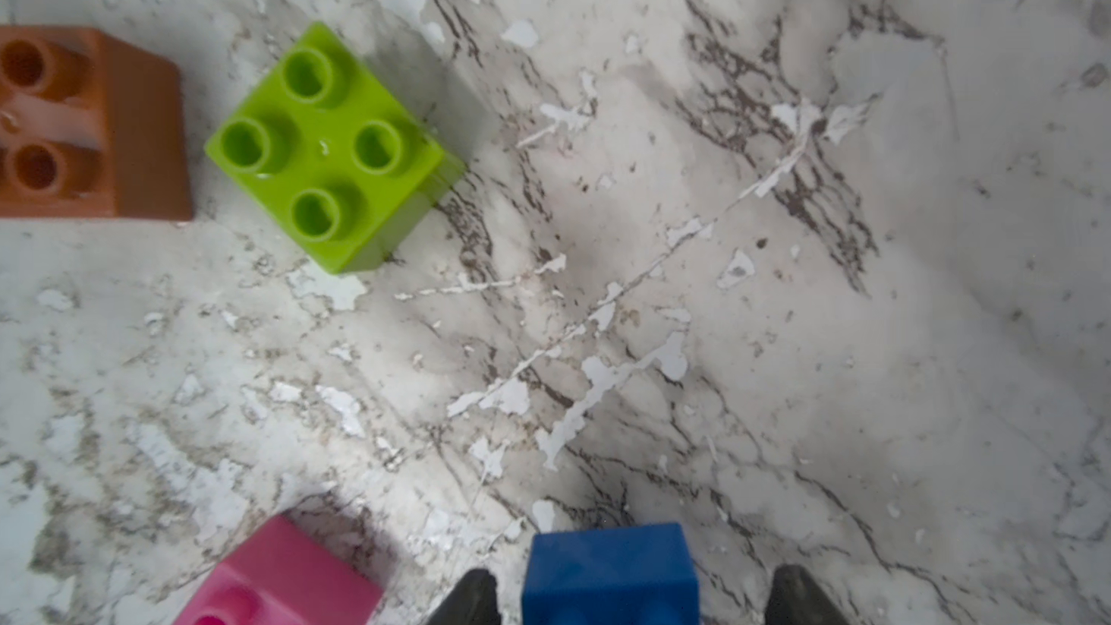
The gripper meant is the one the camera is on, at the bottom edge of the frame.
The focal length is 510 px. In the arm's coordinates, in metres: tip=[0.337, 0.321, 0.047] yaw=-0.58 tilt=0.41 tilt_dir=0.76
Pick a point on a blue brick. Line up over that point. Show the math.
Blue brick: pixel (609, 617)
Spot straight below the gripper: (624, 603)
Gap right in the image ≈ -0.002 m
Gap up in the image ≈ 0.002 m
Image right, in the arm's axes = (cos(yaw), sin(yaw)) = (cos(-0.58), sin(-0.58)) = (0.836, -0.548)
Image up, in the arm's axes = (-sin(yaw), cos(yaw)) = (0.548, 0.836)
Move = gap right · image right + gap up · image up = -0.002 · (0.836, -0.548) + 0.002 · (0.548, 0.836) = (-0.001, 0.003) m
New position = tip + move = (0.337, 0.321) + (-0.001, 0.003) = (0.336, 0.324) m
Length of the move = √((-0.001)² + 0.003²) = 0.003 m
Lined up before moving (within 0.02 m)? 0.003 < 0.02, so yes
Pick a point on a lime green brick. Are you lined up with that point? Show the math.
Lime green brick: pixel (326, 147)
Spot straight below the gripper: (624, 603)
Gap right in the image ≈ -0.056 m
Gap up in the image ≈ 0.079 m
Image right, in the arm's axes = (cos(yaw), sin(yaw)) = (cos(-0.58), sin(-0.58)) = (0.836, -0.548)
Image up, in the arm's axes = (-sin(yaw), cos(yaw)) = (0.548, 0.836)
Move = gap right · image right + gap up · image up = -0.056 · (0.836, -0.548) + 0.079 · (0.548, 0.836) = (-0.004, 0.097) m
New position = tip + move = (0.337, 0.321) + (-0.004, 0.097) = (0.333, 0.418) m
Length of the move = √((-0.004)² + 0.097²) = 0.097 m
Lined up (within 0.02 m)? 0.097 ≥ 0.02, so no
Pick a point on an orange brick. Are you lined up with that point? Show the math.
Orange brick: pixel (36, 122)
Spot straight below the gripper: (624, 603)
Gap right in the image ≈ -0.107 m
Gap up in the image ≈ 0.083 m
Image right, in the arm's axes = (cos(yaw), sin(yaw)) = (cos(-0.58), sin(-0.58)) = (0.836, -0.548)
Image up, in the arm's axes = (-sin(yaw), cos(yaw)) = (0.548, 0.836)
Move = gap right · image right + gap up · image up = -0.107 · (0.836, -0.548) + 0.083 · (0.548, 0.836) = (-0.044, 0.128) m
New position = tip + move = (0.337, 0.321) + (-0.044, 0.128) = (0.293, 0.449) m
Length of the move = √((-0.044)² + 0.128²) = 0.135 m
Lined up (within 0.02 m)? 0.135 ≥ 0.02, so no
